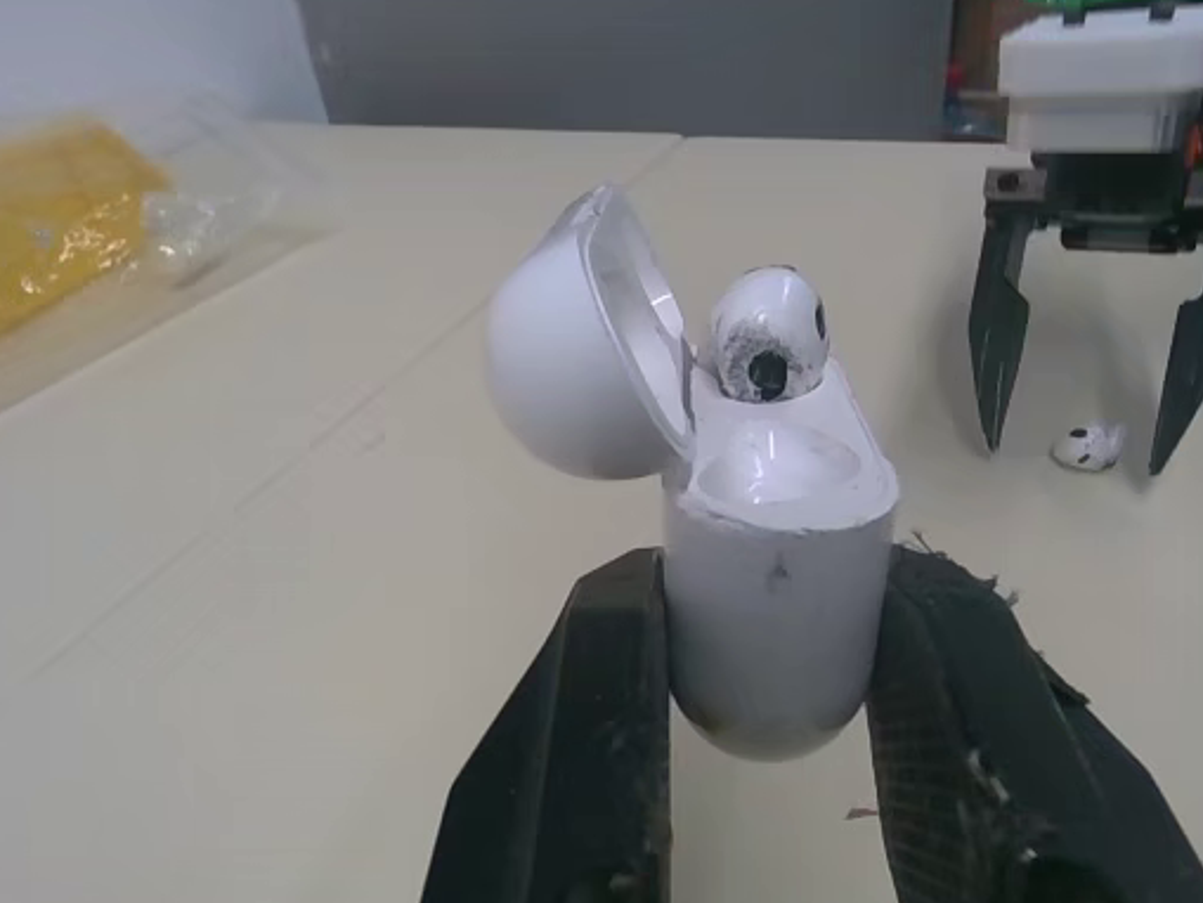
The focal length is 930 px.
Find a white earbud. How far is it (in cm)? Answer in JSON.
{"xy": [769, 339], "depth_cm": 8.2}
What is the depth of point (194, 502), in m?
0.302
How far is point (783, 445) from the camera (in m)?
0.079
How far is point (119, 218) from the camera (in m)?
0.453
